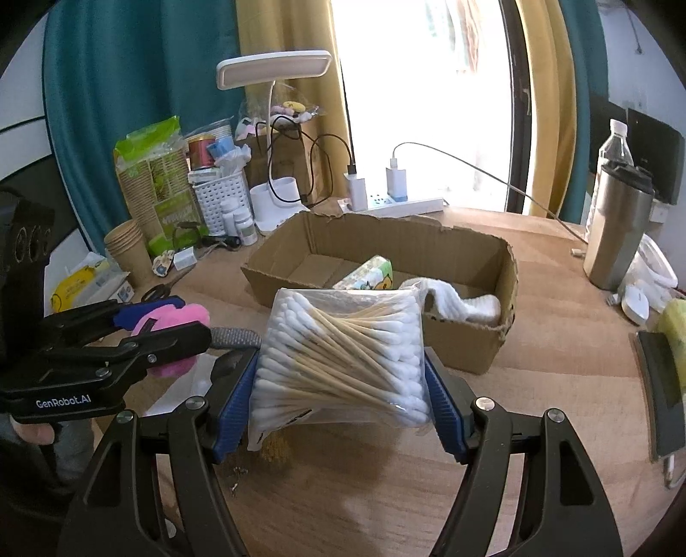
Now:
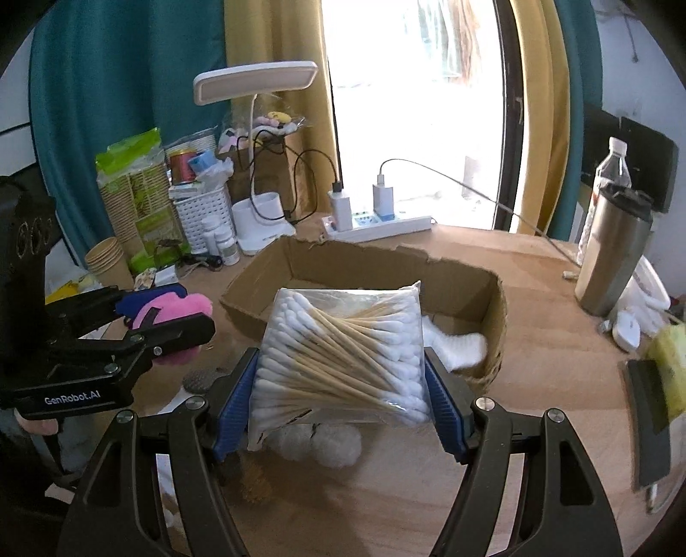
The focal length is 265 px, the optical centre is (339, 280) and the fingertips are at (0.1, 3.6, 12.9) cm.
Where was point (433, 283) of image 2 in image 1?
[446, 252]
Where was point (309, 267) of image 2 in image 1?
[326, 241]
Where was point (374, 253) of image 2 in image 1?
[389, 223]
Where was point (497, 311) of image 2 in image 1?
[508, 273]
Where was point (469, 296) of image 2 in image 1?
[481, 264]
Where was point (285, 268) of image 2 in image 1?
[304, 242]
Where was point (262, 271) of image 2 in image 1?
[281, 243]
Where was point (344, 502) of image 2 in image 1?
[362, 463]
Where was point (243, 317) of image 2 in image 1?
[267, 280]
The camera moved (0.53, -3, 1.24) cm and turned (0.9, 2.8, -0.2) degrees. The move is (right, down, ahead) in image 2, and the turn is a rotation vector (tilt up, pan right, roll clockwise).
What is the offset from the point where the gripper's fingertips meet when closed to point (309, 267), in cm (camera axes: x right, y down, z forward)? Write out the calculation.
Same point in image 1: (326, 241)
Lens distortion: small
Without the rotation = (326, 241) rotated by (-0.9, -2.8, 0.2) degrees = (313, 245)
Disparity in y = 245 - 267 = -22 px
Pixels from centre = 245 - 280 = -35 px
Depth = (focal length · move down - pixels from centre · move ahead) / disparity = (265 · (-3) - (-35) · 1.24) / (-22) = (-795 - (-43.4)) / (-22) = -751.6 / (-22) = 34.2 cm
Right of the camera = (x - centre x) · depth / focal length = (309 - 339) · 34.2 / 265 = -3.9 cm
Down from the camera = (y - centre y) · depth / focal length = (267 - 280) · 34.2 / 265 = -1.7 cm
Offset = (right, down, depth) - fingertips = (-3.9, -1.7, 34.2) - (0.1, 3.6, 12.9) = (-4.0, -5.3, 21.3) cm
Between the fingers? no
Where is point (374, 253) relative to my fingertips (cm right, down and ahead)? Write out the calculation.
Same point in image 1: (389, 223)
Lens distortion: small
Without the rotation = (389, 223) rotated by (-0.9, -2.8, 0.2) degrees = (376, 228)
Disparity in y = 228 - 253 = -25 px
Pixels from centre = 228 - 280 = -52 px
Depth = (focal length · move down - pixels from centre · move ahead) / disparity = (265 · (-3) - (-52) · 1.24) / (-25) = (-795 - (-64.48)) / (-25) = -730.52 / (-25) = 29.2 cm
Right of the camera = (x - centre x) · depth / focal length = (374 - 339) · 29.2 / 265 = 3.9 cm
Down from the camera = (y - centre y) · depth / focal length = (253 - 280) · 29.2 / 265 = -3.0 cm
Offset = (right, down, depth) - fingertips = (3.9, -3.0, 29.2) - (0.1, 3.6, 12.9) = (3.8, -6.6, 16.3) cm
Between the fingers? no
